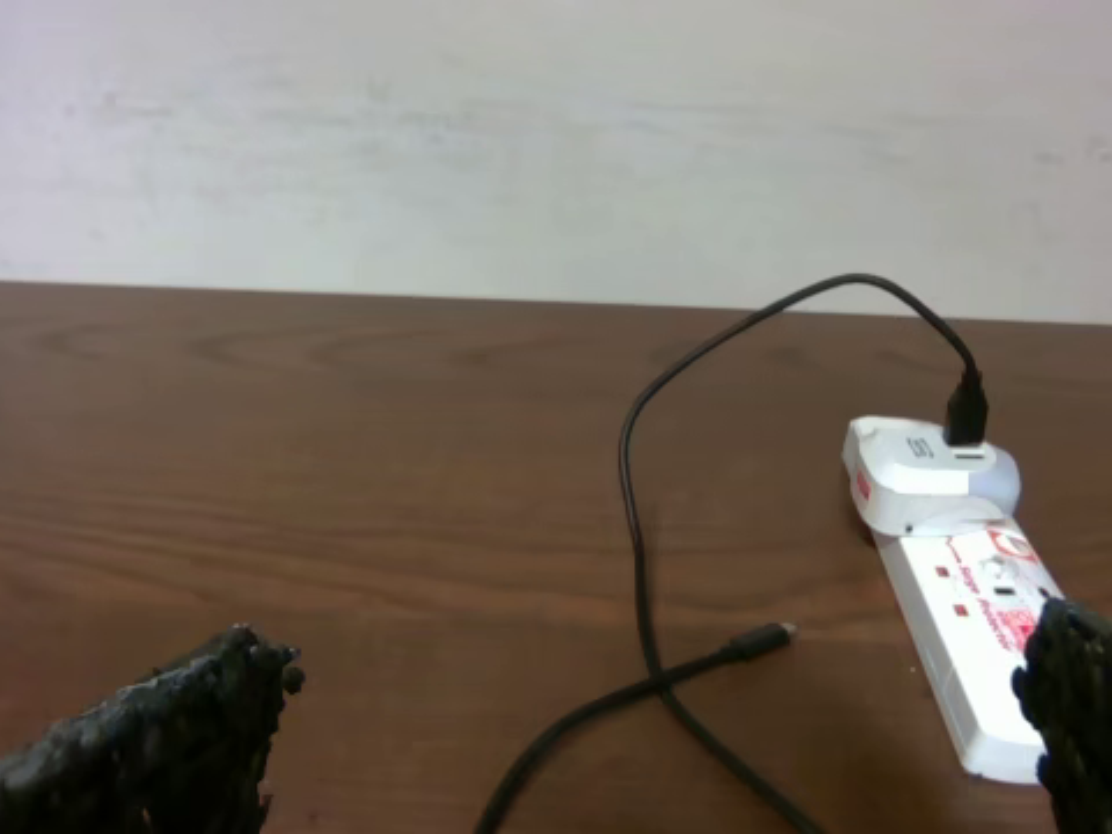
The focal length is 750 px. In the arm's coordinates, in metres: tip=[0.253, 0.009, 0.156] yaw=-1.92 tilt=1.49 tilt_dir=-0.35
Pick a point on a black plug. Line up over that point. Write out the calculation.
Black plug: pixel (967, 413)
Spot straight below the gripper: below the picture
Gap right in the picture ~ 0.152 m
Gap up in the picture ~ 0.230 m
Picture right, in the arm's axes = (cos(yaw), sin(yaw)) = (cos(-1.92), sin(-1.92)) = (-0.342, -0.940)
Picture up, in the arm's axes = (-sin(yaw), cos(yaw)) = (0.940, -0.342)
Move = gap right * picture right + gap up * picture up = 0.152 * (-0.342, -0.940) + 0.230 * (0.940, -0.342) = (0.164, -0.222) m
Goal = tip + move = (0.253, 0.009) + (0.164, -0.222) = (0.417, -0.213) m
Length of the move = sqrt(0.164**2 + (-0.222)**2) = 0.276 m
Lined up before moving (within 0.02 m)? 0.276 >= 0.02, so no
